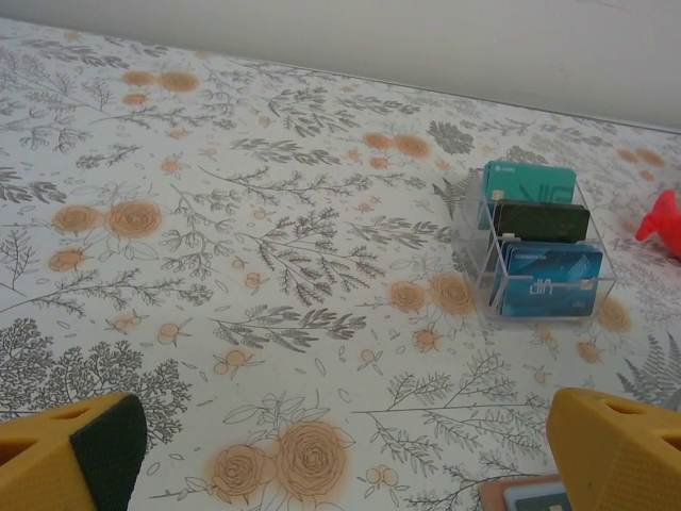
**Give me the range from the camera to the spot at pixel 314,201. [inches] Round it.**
15 inches

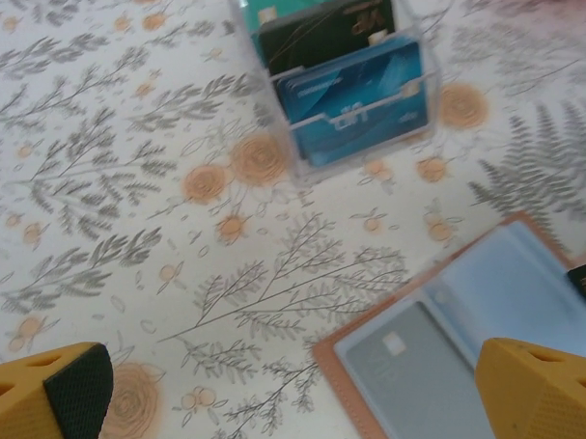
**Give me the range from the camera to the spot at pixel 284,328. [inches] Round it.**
9 inches

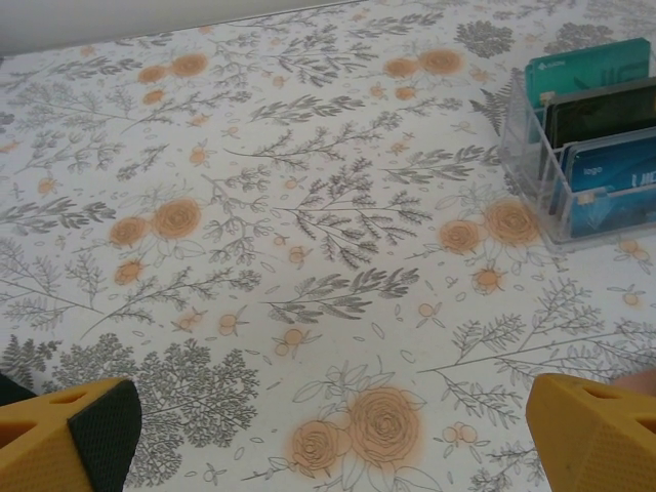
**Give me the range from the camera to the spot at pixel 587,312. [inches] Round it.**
10 inches

